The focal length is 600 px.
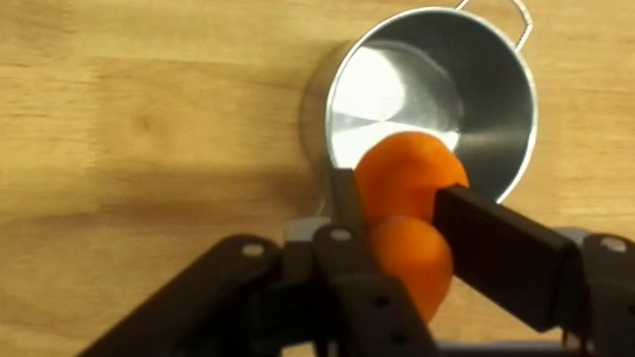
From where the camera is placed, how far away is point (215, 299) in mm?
105

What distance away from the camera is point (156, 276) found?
30.4cm

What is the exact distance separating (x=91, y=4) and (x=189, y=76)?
0.189ft

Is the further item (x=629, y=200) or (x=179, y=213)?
(x=629, y=200)

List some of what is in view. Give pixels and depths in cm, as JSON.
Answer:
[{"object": "pot", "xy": [499, 86], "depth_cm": 29.1}]

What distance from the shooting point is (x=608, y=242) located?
12.8 cm

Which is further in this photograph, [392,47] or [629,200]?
[629,200]

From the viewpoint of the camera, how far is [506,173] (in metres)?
0.290

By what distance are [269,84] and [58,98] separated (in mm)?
104

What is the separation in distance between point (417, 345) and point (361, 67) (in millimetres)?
241

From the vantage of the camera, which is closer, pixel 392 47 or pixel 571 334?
pixel 571 334

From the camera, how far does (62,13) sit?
0.920ft

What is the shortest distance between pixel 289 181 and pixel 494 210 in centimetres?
18.3

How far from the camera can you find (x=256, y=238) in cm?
12.3

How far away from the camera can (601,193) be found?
0.359m

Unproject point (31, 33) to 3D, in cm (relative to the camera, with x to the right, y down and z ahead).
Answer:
(-13.6, -6.9, 27.8)

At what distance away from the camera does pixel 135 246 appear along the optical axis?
0.300 m

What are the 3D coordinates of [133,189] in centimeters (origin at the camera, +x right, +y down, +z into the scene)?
(-9.2, 0.5, 29.7)
